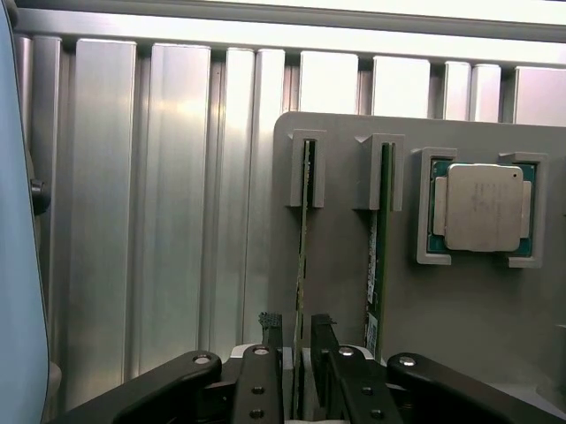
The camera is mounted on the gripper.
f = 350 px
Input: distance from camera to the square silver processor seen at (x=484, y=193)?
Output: The square silver processor seen at (x=484, y=193) sits about 0.170 m away.
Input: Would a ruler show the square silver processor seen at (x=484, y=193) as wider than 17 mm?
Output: Yes
